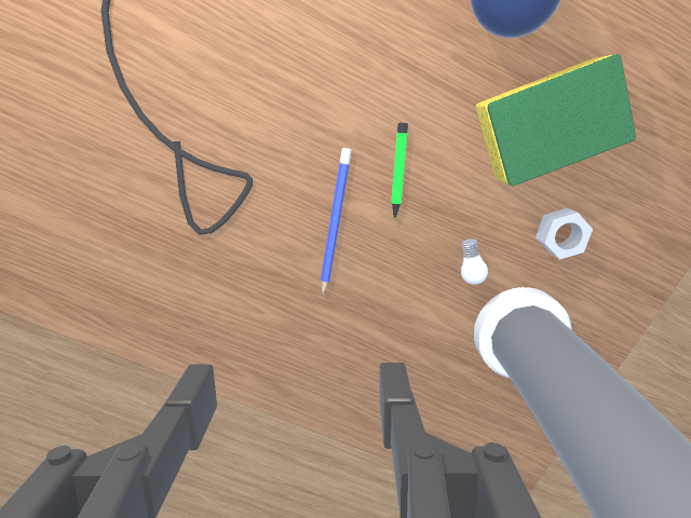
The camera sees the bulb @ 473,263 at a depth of 17 inches.
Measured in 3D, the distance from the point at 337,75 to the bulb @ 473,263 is 8 inches.
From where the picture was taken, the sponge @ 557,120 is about 16 inches away.
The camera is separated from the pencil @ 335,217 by 17 inches.
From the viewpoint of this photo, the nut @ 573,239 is 18 inches away.
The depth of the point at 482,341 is 18 inches.
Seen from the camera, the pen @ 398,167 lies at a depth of 17 inches.
